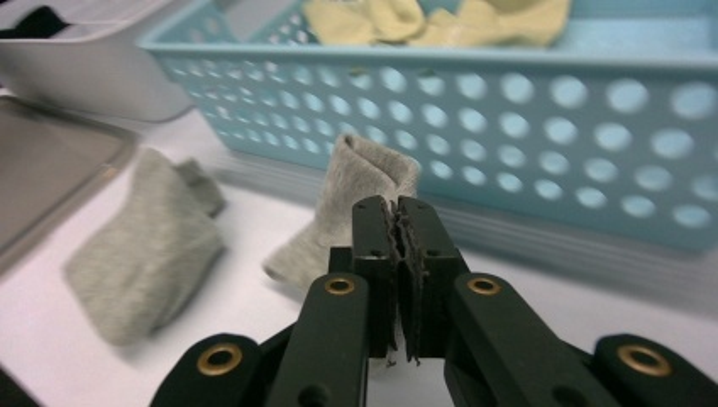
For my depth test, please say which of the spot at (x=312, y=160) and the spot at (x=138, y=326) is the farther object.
the spot at (x=312, y=160)

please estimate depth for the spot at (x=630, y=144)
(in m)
0.12m

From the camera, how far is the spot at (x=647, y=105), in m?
0.11m

